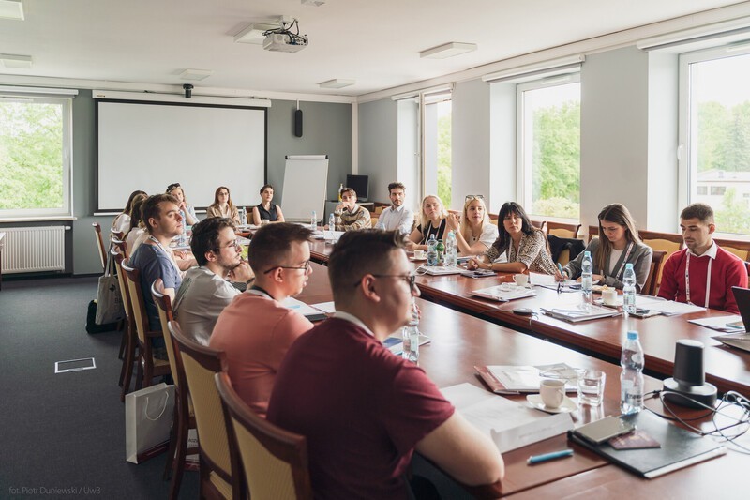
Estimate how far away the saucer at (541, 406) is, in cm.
170.5
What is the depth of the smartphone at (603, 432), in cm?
148.9
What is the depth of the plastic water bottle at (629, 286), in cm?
291.8
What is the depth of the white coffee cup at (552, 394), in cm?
167.8
